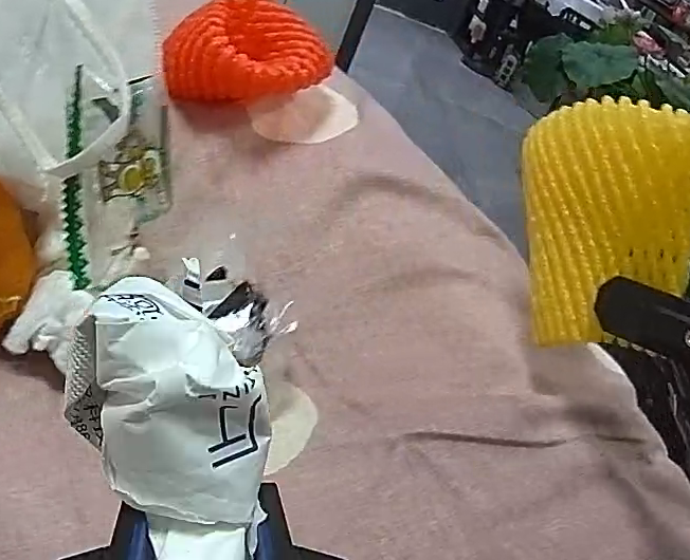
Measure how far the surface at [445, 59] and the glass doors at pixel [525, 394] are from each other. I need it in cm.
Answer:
This photo doesn't show any glass doors.
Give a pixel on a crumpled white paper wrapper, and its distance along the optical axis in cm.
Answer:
[187, 421], 9.9 cm
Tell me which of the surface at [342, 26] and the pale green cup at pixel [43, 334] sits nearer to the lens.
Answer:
I can't answer that: there isn't a pale green cup in the photo.
